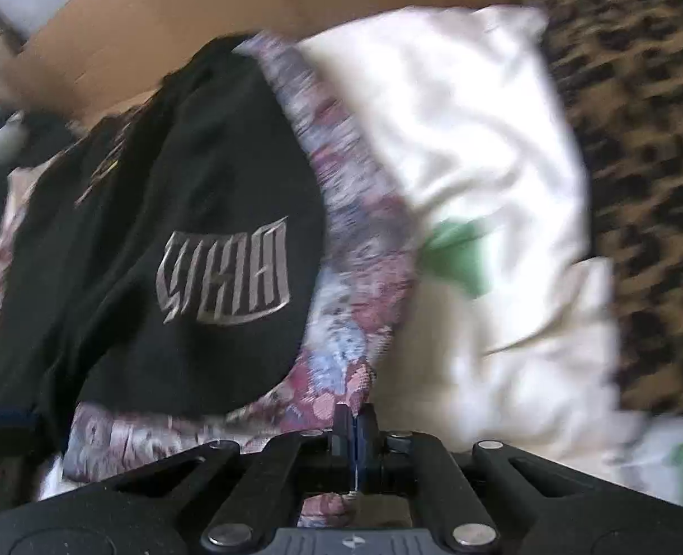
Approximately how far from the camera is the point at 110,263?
0.32m

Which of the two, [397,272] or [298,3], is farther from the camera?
[298,3]

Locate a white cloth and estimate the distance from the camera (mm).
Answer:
[483,159], 226 mm

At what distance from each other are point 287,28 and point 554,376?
45.6cm

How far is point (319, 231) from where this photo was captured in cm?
24.5

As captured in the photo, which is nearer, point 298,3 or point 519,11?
point 519,11

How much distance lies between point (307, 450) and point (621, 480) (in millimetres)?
129

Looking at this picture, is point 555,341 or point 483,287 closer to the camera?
point 555,341

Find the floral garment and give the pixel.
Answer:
(354, 328)

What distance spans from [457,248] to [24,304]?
452mm

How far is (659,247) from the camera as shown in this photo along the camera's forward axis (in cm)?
13.6

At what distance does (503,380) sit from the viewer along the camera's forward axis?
0.16 metres

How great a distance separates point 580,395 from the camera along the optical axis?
0.14 m

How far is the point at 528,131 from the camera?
0.726 feet

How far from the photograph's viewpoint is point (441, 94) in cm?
27.0

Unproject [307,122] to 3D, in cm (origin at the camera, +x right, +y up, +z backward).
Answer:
(-2.6, 11.6, -29.4)

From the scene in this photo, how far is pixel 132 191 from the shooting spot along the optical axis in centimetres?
35.0

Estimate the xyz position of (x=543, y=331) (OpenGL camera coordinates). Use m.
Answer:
(0.091, -0.023, -0.170)

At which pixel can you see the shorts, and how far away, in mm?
(164, 188), 334 mm

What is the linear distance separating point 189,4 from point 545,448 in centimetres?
56.8
